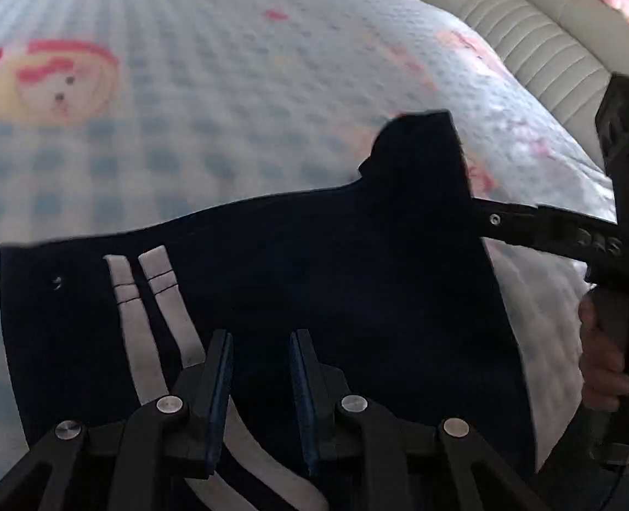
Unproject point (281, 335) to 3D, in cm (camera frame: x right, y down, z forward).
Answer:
(-1.2, 3.1, 12.8)

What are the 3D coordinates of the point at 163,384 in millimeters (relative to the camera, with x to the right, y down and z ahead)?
(-50, 44, 101)

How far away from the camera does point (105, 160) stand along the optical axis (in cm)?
13.8

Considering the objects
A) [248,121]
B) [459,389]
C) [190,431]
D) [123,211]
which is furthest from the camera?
[248,121]

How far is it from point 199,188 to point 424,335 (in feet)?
0.433

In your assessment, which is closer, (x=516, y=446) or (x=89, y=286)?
(x=89, y=286)

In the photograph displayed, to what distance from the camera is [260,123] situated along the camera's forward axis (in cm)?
20.7

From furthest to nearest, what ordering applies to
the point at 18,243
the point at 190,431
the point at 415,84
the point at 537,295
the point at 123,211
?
the point at 415,84
the point at 537,295
the point at 123,211
the point at 18,243
the point at 190,431

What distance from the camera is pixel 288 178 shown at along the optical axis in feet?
0.616

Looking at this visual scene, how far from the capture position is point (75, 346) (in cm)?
9.0

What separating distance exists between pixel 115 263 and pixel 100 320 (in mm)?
24

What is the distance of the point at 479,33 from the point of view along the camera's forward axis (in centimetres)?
80.7

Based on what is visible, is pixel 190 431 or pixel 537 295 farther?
pixel 537 295

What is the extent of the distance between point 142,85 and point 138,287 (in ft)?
0.490

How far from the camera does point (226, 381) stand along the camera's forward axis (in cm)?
9.0

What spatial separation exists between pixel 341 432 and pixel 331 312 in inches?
2.89

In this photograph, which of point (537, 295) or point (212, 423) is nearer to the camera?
point (212, 423)

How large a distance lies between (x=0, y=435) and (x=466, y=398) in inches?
7.74

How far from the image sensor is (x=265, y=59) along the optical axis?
0.271m

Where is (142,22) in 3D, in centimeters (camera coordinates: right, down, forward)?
(-15.1, -22.4, 23.3)

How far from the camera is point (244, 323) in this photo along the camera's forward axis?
124mm

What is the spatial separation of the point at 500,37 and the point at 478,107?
55.3 centimetres

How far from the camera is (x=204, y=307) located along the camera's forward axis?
0.396ft
